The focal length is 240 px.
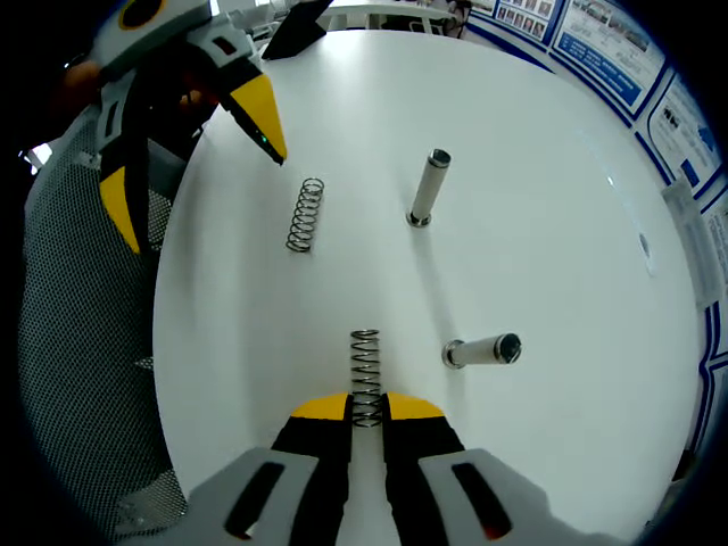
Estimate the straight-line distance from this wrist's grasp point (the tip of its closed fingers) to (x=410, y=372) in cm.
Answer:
2.2

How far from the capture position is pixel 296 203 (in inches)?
6.21

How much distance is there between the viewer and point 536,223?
0.524ft

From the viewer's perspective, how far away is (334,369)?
125mm

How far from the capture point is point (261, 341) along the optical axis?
0.13 metres

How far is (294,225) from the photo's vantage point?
149mm

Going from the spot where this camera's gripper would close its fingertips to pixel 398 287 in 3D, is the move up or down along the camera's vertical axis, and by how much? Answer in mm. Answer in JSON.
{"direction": "up", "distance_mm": 59}

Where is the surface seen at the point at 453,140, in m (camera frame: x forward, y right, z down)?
(0.186, 0.079, -0.131)

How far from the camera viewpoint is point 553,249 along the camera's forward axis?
15.3 cm

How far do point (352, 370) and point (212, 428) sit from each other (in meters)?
0.10

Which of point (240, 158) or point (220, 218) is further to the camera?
point (240, 158)

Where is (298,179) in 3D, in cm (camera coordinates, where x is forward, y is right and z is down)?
(16.6, -5.3, -7.8)

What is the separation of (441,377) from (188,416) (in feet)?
0.55

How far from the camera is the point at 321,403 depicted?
9.4 cm

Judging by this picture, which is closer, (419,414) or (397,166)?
(419,414)

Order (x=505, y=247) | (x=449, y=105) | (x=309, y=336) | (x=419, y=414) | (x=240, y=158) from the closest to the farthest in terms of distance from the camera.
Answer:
(x=419, y=414)
(x=309, y=336)
(x=505, y=247)
(x=240, y=158)
(x=449, y=105)

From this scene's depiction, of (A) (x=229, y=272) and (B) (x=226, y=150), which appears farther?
(B) (x=226, y=150)

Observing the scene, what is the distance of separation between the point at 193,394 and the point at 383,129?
0.850 feet

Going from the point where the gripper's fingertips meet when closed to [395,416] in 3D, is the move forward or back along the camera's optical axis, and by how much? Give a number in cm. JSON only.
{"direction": "back", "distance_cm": 4.1}

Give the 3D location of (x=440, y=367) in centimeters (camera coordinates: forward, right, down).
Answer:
(12.6, 4.1, 4.9)

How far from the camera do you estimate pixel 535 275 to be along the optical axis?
14.5 cm

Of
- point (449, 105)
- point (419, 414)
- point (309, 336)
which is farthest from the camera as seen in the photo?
point (449, 105)

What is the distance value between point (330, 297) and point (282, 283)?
31mm

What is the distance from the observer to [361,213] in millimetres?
156

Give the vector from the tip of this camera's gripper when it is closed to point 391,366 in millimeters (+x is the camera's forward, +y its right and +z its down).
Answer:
(0, 9, -15)

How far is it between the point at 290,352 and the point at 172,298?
4.13 inches

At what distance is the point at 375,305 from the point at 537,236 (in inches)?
5.58
